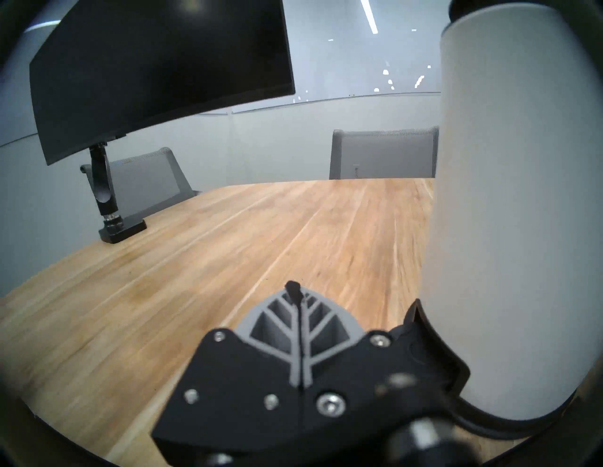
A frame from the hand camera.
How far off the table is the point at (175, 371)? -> 0.0 cm.
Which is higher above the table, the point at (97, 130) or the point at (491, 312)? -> The point at (97, 130).
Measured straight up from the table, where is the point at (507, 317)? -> 10.2 cm.
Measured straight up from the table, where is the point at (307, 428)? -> 11.9 cm.
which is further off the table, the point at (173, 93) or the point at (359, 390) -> The point at (173, 93).
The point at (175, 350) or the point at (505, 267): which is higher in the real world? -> The point at (505, 267).
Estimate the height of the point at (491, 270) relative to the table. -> 11.8 cm.
